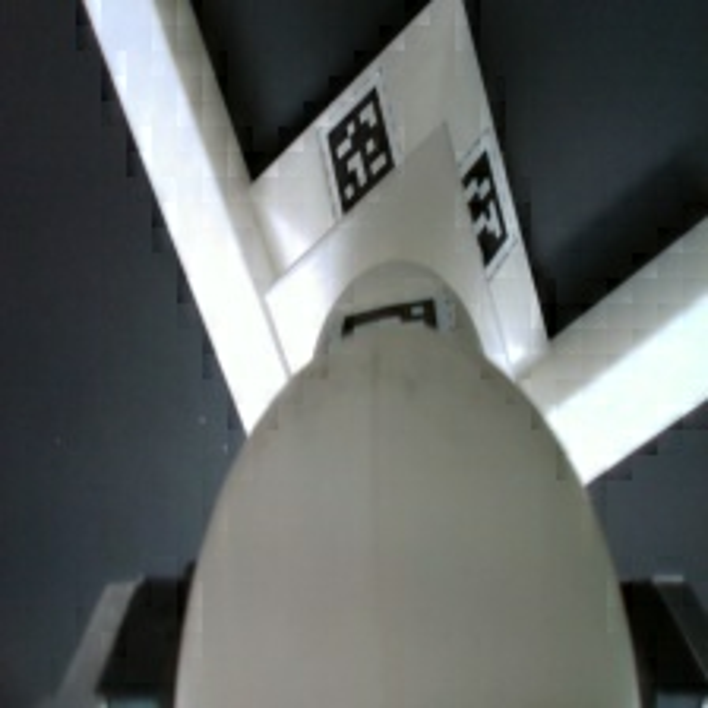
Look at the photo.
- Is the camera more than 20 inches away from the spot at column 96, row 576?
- no
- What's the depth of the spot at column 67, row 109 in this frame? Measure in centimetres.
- about 19.7 centimetres
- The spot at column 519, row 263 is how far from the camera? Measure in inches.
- about 7.1 inches
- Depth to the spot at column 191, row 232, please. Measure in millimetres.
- about 170 millimetres
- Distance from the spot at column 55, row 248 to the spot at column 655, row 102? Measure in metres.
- about 0.236 metres
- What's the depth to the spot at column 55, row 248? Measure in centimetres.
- about 20.9 centimetres
